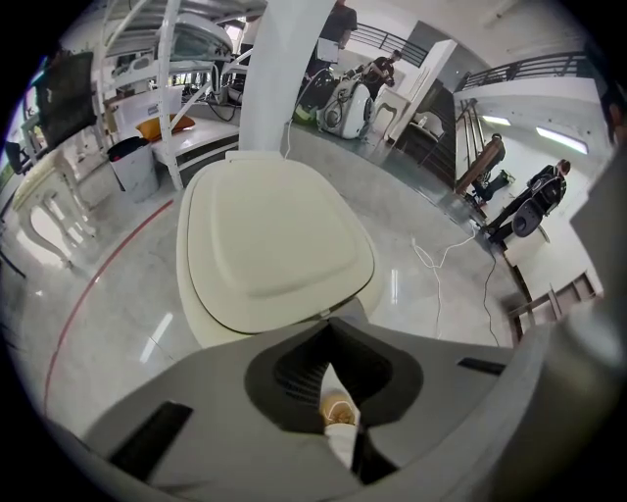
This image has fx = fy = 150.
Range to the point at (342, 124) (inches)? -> The camera is 30.6 inches from the point at (342, 124).
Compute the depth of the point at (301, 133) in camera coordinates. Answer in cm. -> I'd say 72.5 centimetres.
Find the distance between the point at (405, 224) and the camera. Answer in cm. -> Roughly 90.1 centimetres from the viewpoint.
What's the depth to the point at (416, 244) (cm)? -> Its depth is about 91.2 centimetres.
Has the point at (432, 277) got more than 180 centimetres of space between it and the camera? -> no
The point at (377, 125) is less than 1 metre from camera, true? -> no
